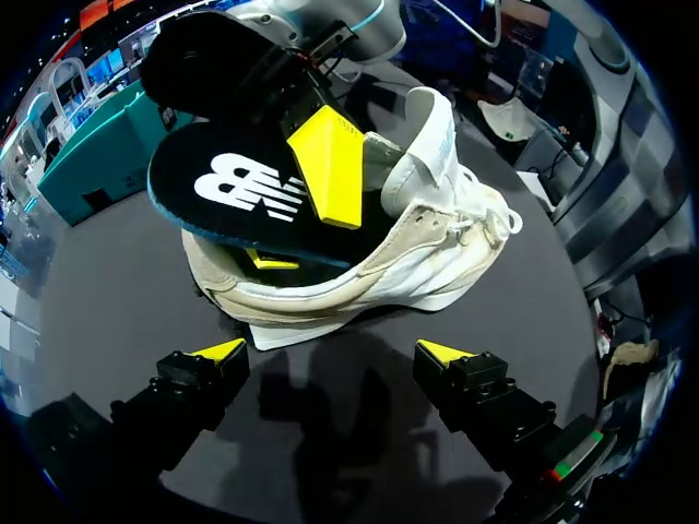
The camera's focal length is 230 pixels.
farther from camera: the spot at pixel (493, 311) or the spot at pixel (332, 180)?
spot at pixel (493, 311)
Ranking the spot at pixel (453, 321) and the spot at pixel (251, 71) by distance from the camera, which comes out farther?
spot at pixel (453, 321)
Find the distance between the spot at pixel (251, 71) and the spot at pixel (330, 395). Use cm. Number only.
22.7
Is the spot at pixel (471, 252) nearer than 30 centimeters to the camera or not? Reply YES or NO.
YES
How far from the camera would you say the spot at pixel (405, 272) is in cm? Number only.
12.4
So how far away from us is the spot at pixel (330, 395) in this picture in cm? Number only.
15.9
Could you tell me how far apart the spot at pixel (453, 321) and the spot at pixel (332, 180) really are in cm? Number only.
17.9
